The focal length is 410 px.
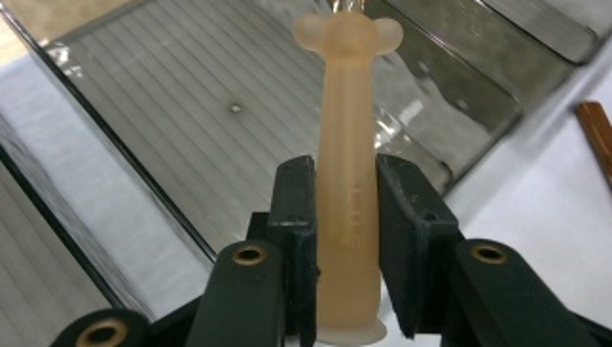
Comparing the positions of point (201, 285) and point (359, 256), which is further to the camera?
point (201, 285)

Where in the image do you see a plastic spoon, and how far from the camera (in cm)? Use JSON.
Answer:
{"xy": [345, 169], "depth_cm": 8.6}

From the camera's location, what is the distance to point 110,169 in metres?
0.240

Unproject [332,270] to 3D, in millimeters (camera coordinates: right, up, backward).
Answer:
(6, -21, -89)

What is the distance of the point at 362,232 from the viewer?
8.9cm

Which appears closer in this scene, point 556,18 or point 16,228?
point 16,228

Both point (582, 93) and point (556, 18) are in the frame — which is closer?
point (582, 93)

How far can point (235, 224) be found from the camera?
231mm

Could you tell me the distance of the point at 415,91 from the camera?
24.7 cm

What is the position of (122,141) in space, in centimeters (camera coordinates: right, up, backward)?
(-11.1, 2.0, -24.8)

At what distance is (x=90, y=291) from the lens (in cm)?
20.7

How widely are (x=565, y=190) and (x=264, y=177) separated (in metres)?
0.193

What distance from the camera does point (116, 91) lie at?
262 mm

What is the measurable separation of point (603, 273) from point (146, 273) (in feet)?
0.849

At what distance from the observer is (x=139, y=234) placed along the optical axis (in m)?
0.226

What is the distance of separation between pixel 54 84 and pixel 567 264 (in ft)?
1.096

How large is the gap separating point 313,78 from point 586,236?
0.651 feet

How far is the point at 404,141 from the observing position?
264 mm
